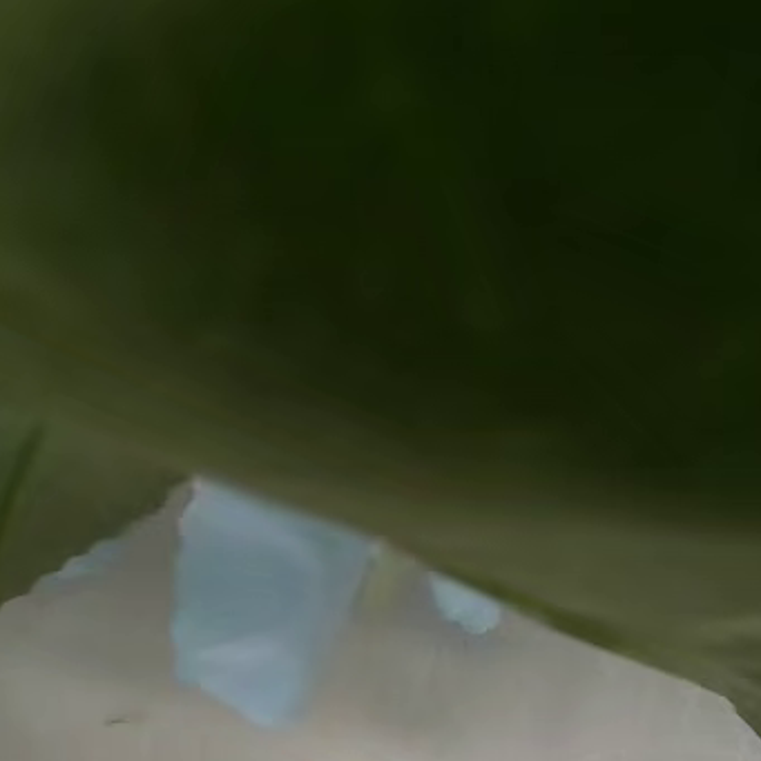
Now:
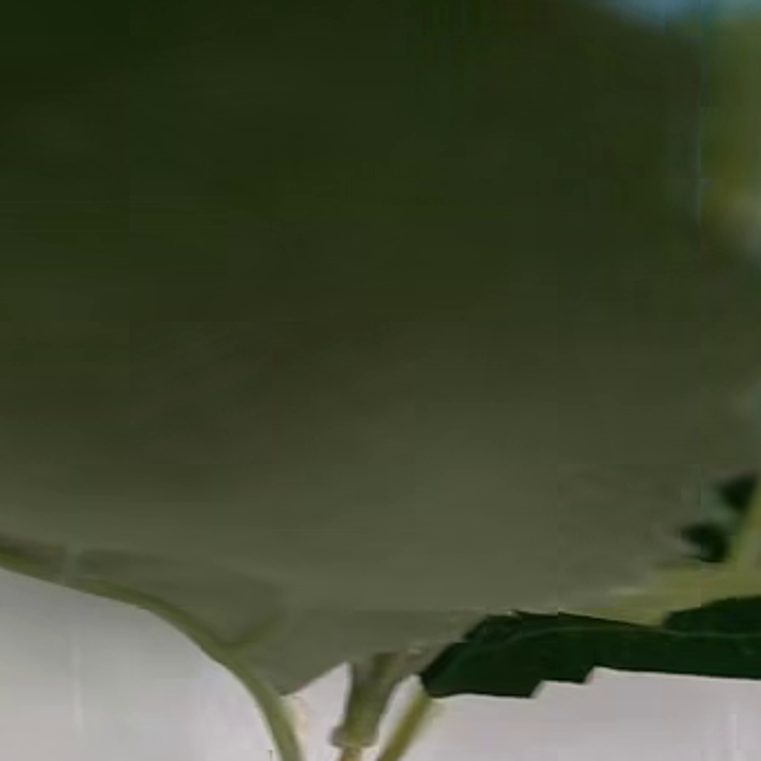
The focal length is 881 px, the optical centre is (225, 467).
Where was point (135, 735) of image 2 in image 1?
out of view
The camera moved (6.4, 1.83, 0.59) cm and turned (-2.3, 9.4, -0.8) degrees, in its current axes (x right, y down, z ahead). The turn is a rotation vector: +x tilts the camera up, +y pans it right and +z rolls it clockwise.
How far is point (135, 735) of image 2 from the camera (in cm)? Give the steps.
Same point in image 1: out of view, so can't triangulate
Estimated depth ≈ 14.3 cm
